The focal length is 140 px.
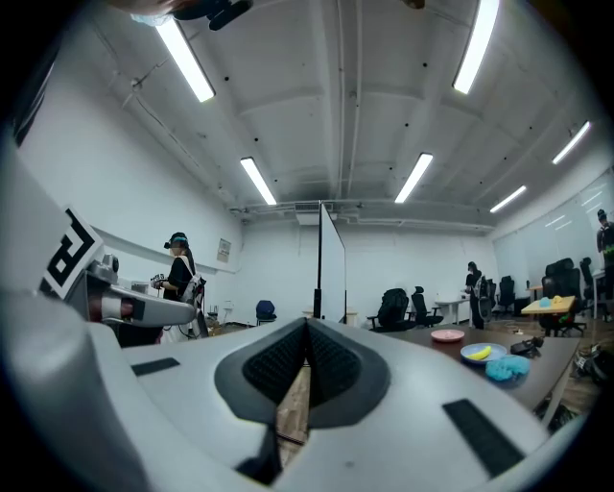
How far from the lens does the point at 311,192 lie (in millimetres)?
3497

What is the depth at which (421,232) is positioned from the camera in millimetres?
3466

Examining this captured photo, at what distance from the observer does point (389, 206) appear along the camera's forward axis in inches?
142.63

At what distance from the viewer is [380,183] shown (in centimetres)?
316.4

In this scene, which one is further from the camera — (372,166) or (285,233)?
(285,233)

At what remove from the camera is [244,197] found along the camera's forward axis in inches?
133.18

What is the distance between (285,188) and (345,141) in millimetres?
1737

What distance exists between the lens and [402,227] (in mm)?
3605

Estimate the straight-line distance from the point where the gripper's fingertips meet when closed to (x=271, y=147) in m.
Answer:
2.887

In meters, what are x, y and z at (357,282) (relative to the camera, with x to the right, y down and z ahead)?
(1.214, 0.917, 3.411)

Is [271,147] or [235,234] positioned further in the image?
[235,234]

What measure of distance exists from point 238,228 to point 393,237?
433.3cm

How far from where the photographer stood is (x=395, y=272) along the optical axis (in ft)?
10.866

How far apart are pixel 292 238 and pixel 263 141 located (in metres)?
2.444

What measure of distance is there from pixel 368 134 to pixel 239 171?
2570mm

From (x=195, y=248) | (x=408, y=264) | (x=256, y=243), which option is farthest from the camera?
(x=256, y=243)

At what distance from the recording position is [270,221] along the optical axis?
4171mm

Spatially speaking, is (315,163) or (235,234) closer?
(315,163)

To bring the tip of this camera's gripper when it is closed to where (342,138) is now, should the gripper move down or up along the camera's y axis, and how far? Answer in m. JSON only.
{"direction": "up", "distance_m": 1.687}

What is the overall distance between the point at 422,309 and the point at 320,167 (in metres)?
3.931

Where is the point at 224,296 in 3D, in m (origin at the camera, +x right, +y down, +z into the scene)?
(-2.154, 1.309, 3.338)

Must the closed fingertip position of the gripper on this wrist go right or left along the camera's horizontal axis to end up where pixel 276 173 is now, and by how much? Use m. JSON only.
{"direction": "left", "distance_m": 0.665}

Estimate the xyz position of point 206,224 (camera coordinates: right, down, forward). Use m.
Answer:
(-2.229, -0.472, 2.786)

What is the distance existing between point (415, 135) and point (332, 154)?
163.2 centimetres

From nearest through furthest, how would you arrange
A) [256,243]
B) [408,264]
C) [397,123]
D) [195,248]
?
1. [397,123]
2. [195,248]
3. [408,264]
4. [256,243]

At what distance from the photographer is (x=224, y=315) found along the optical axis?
3255mm

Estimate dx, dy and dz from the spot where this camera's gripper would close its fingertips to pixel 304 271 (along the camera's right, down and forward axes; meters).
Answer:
(-0.084, 0.599, 3.534)
